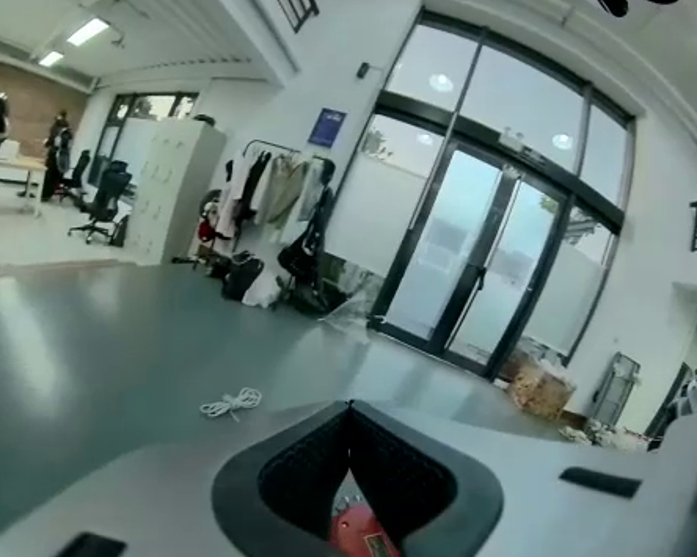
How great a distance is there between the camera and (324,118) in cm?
226.1

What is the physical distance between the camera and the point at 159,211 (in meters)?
2.231

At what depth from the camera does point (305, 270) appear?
221.5 cm

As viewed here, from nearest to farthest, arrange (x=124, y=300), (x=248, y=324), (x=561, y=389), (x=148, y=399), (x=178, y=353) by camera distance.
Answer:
(x=148, y=399) < (x=178, y=353) < (x=124, y=300) < (x=248, y=324) < (x=561, y=389)

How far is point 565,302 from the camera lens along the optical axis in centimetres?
231.3

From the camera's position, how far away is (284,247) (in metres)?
2.174

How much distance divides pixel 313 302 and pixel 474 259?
181.7 cm

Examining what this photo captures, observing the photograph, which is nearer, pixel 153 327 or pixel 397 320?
pixel 153 327

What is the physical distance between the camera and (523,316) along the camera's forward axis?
2395mm

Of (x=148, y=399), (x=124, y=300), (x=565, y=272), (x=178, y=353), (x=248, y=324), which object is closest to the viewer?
(x=148, y=399)

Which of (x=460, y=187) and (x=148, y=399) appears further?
(x=460, y=187)

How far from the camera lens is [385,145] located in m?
2.499

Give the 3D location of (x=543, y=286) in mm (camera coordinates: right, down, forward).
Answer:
(2278, 74, 2329)

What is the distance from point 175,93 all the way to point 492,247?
191.96 inches

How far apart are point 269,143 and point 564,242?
3489 millimetres

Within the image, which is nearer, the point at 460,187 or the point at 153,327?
the point at 153,327

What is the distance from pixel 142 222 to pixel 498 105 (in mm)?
4437

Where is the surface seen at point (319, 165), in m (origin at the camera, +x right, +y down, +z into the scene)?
(-0.262, -1.032, 2.054)

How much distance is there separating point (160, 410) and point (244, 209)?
1.827 metres

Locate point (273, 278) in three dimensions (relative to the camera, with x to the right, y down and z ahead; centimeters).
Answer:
(-69.9, -0.3, 217.6)

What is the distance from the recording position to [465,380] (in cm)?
227.5

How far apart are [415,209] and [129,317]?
265.9 centimetres

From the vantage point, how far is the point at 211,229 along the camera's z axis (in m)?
2.220
